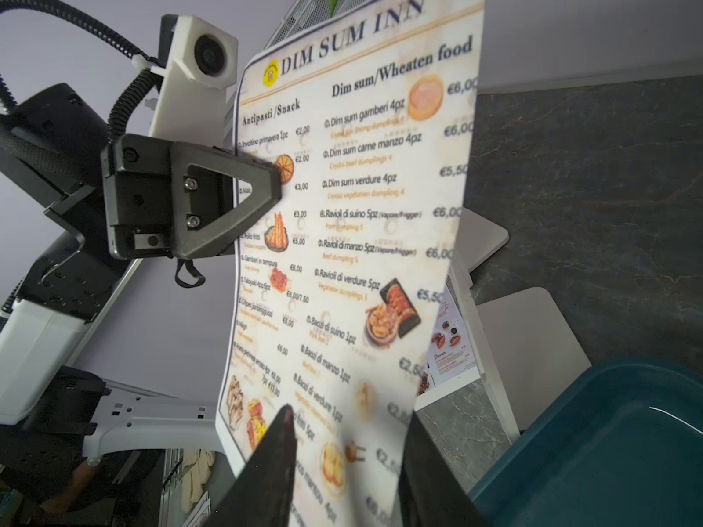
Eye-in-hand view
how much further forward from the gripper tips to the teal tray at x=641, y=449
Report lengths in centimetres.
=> 10.4 cm.
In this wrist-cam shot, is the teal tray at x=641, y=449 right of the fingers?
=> Yep.
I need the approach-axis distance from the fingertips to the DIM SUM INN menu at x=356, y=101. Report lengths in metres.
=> 0.059 m.
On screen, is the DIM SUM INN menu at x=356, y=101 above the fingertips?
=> Yep.
